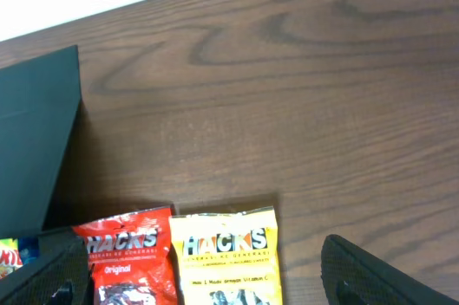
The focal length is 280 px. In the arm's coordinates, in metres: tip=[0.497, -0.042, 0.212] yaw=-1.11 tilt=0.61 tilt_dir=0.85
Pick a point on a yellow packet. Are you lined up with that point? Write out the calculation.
Yellow packet: pixel (225, 243)
Going straight down, the gripper lands at: (251, 213)
Error right in the image ≈ -0.026 m
Error up in the image ≈ -0.030 m
Image right, in the arm's axes = (cos(yaw), sin(yaw)) = (cos(-1.11), sin(-1.11)) = (0.445, -0.896)
Image up, in the arm's axes = (-sin(yaw), cos(yaw)) = (0.896, 0.445)
Move = error right * image right + error up * image up = -0.026 * (0.445, -0.896) + (-0.030) * (0.896, 0.445) = (-0.038, 0.010) m
Target = tip + move = (0.497, -0.042) + (-0.038, 0.010) = (0.459, -0.032) m
Distance to move = sqrt((-0.038)^2 + 0.010^2) = 0.039 m
Lined up (within 0.02 m)? 0.039 >= 0.02, so no
